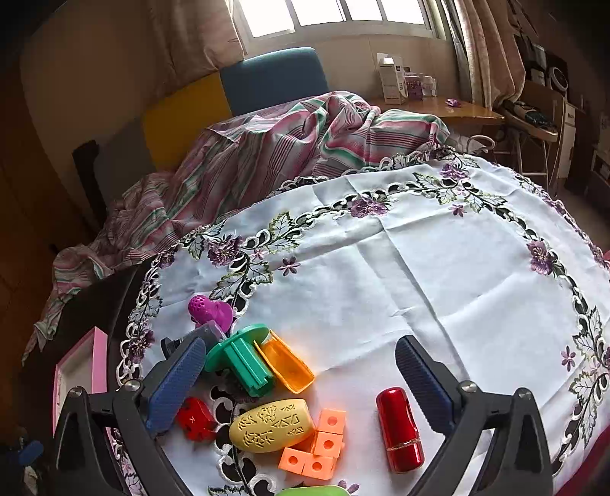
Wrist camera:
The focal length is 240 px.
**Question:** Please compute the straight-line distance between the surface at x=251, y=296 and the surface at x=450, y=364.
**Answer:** ~24.0 cm.

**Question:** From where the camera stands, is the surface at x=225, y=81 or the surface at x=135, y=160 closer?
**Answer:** The surface at x=225, y=81.

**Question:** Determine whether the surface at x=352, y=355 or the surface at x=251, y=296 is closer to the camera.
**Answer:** The surface at x=352, y=355.

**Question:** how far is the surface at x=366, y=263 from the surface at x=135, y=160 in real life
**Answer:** ~102.6 cm.

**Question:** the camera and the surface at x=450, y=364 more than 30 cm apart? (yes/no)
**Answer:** No.

